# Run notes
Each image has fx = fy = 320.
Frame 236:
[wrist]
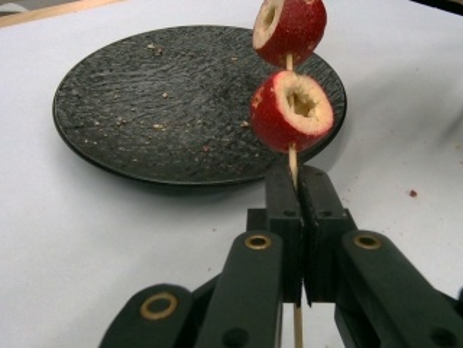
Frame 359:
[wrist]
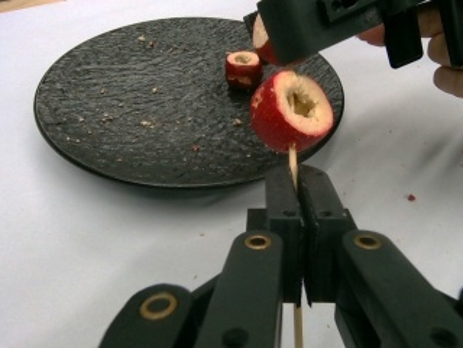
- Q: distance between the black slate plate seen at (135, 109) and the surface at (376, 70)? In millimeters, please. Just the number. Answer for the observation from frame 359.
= 222
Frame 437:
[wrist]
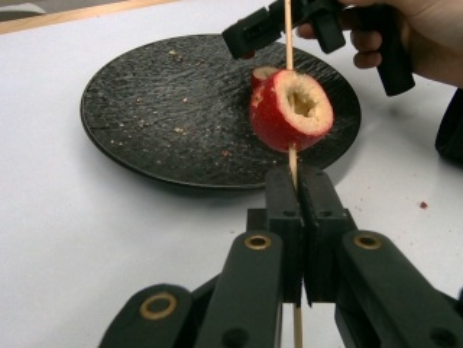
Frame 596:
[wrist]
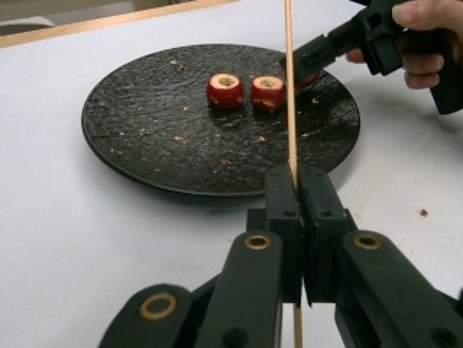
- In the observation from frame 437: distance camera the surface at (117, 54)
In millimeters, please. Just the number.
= 331
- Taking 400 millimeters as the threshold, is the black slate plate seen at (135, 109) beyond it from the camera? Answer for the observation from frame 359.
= No.
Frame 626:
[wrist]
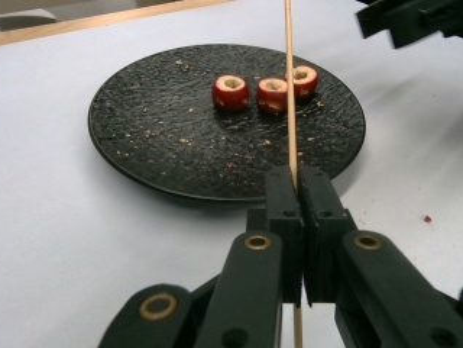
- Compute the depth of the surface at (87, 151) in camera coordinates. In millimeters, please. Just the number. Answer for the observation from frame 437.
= 230
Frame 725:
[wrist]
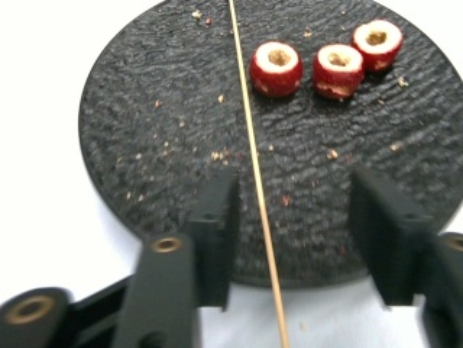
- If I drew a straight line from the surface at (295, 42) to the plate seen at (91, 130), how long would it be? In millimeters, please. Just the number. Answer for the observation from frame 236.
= 143
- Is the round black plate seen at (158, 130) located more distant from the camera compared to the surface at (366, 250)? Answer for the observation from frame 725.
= Yes.
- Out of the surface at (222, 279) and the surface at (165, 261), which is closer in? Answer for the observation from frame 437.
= surface at (222, 279)
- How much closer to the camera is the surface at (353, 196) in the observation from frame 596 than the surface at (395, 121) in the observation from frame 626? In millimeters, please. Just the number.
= 69
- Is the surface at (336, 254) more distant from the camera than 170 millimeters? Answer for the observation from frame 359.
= No.
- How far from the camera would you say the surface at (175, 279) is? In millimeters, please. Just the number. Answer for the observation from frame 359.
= 154
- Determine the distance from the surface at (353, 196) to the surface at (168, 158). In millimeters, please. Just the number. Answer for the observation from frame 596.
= 127
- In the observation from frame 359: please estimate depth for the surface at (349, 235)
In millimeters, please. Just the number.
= 71
